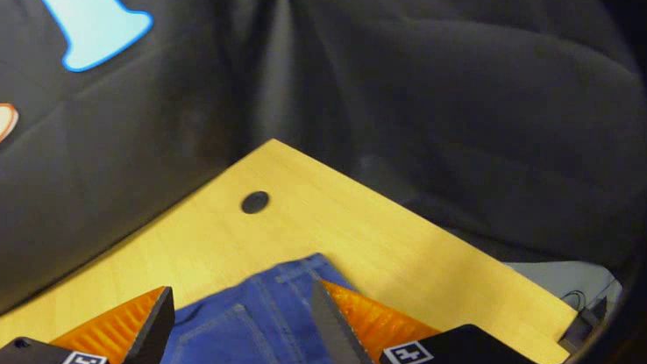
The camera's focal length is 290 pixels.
<question>Camera-to-point at 251,81 range?</question>
<answer>Roughly 22.0 inches.</answer>
<question>What distance separates the point at 245,309 from the camera?</question>
<answer>It's roughly 11.3 inches from the lens.</answer>
<question>How far away from the viewer does the point at 300,241 sit?</question>
<answer>The point at 300,241 sits about 15.4 inches away.</answer>
<question>How far off is the point at 240,272 from whoever took this picture?</question>
<answer>The camera is 14.3 inches from the point at 240,272.</answer>
